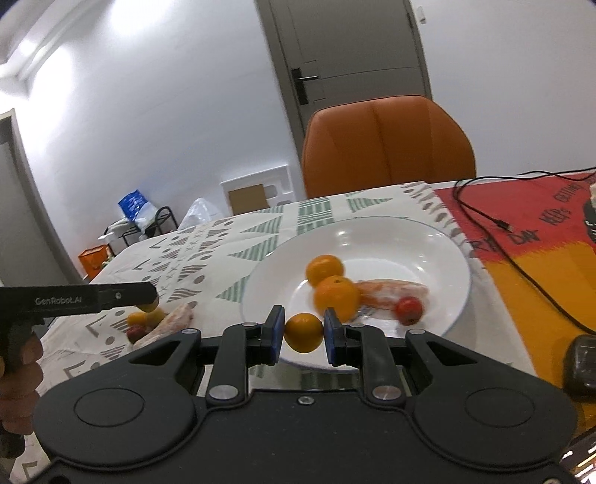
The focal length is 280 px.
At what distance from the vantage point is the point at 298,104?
4.869 ft

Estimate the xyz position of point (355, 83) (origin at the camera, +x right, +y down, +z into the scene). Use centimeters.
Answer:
(28.4, -94.1, 139.5)

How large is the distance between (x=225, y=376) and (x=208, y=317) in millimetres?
249

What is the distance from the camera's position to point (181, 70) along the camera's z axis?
1376mm

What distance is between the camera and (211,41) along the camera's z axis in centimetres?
128.4

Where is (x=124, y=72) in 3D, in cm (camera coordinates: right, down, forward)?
(-127.3, -121.3, 134.7)

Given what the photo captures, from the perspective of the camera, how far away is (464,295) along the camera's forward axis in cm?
18.2

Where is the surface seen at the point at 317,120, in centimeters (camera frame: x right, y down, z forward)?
(2.9, -33.2, 68.7)

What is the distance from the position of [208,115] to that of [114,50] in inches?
39.31

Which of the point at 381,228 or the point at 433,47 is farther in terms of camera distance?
the point at 433,47

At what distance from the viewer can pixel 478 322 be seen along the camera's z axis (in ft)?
0.627

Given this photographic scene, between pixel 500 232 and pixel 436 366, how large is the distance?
32.3cm

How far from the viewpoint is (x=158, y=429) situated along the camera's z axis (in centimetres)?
4.0

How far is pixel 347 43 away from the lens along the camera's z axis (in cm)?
127.3

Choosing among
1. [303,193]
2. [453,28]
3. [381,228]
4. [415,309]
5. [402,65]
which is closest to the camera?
[415,309]

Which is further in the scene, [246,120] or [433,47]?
[246,120]

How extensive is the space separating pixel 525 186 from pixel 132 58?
7.177 feet

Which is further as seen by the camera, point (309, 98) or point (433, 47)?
point (309, 98)

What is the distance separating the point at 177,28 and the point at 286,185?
1322mm

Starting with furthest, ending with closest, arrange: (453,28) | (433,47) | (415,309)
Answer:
1. (433,47)
2. (453,28)
3. (415,309)

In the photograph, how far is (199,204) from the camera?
1.665m

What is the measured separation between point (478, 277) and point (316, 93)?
5.031 feet

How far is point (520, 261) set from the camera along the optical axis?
242 millimetres
